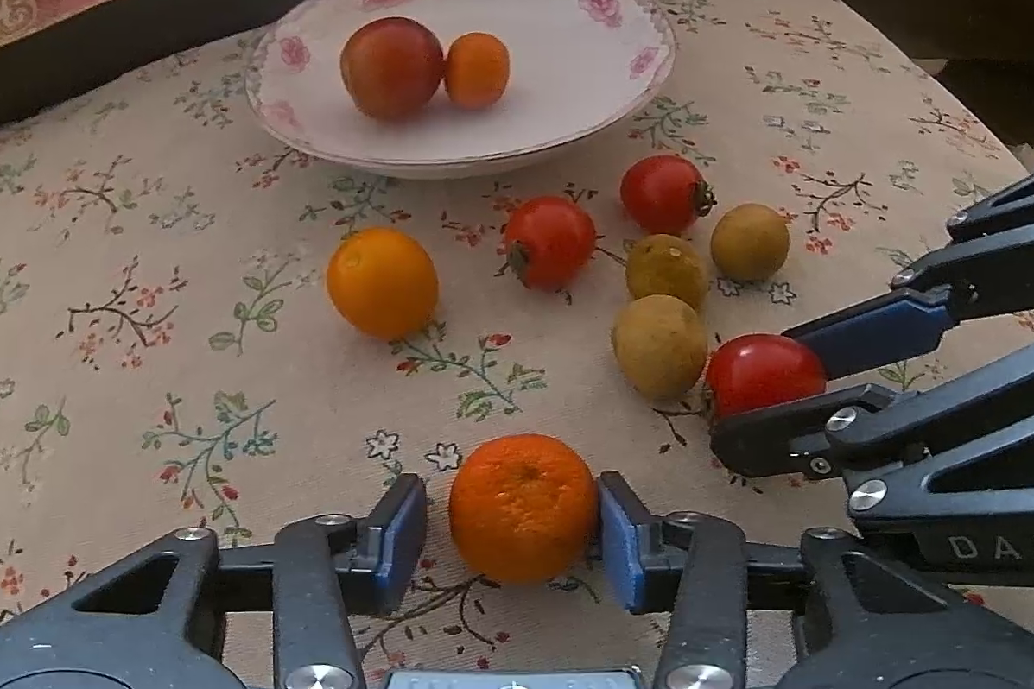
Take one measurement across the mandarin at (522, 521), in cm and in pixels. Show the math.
True size ≈ 3.4 cm
Endpoints: (522, 433), (522, 584)
Size in pixels = 584 - 433 = 151 px
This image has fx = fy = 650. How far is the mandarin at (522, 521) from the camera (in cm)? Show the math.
Depth = focal length * true size / size in pixels = 650 * 3.4 / 151 = 14.6 cm
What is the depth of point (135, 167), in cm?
25.7
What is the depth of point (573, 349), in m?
0.196
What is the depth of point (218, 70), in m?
0.302
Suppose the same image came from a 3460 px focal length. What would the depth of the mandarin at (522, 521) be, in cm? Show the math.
Depth = focal length * true size / size in pixels = 3460 * 3.4 / 151 = 77.9 cm
